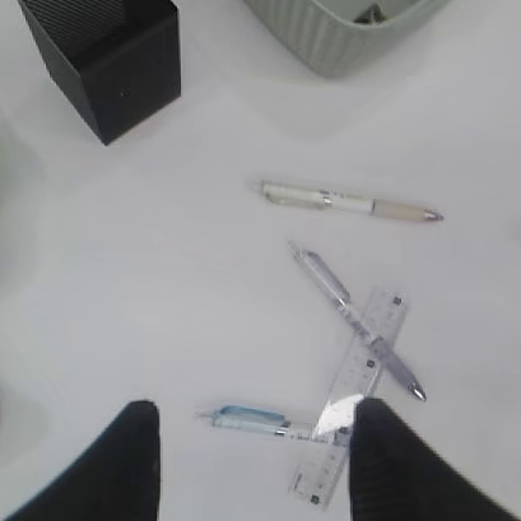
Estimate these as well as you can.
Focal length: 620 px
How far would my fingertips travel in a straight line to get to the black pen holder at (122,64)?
31.1 cm
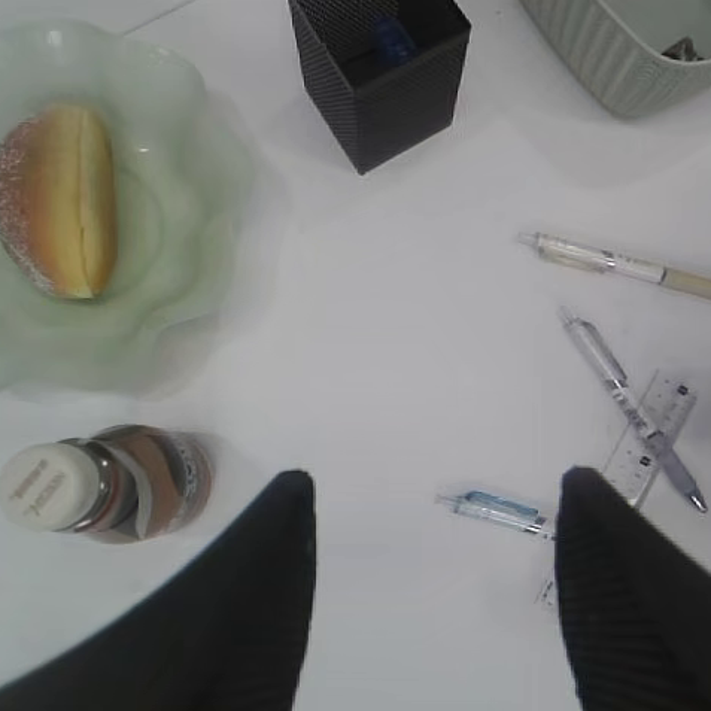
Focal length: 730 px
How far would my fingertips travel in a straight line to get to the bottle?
23.3 cm
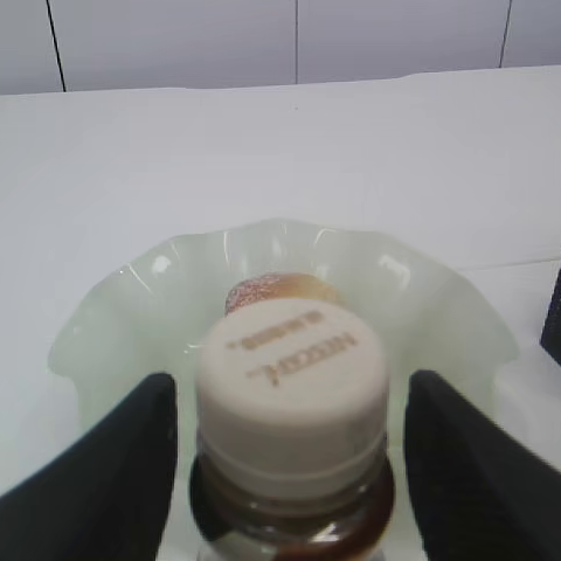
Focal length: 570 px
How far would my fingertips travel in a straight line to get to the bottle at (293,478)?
3.7 cm
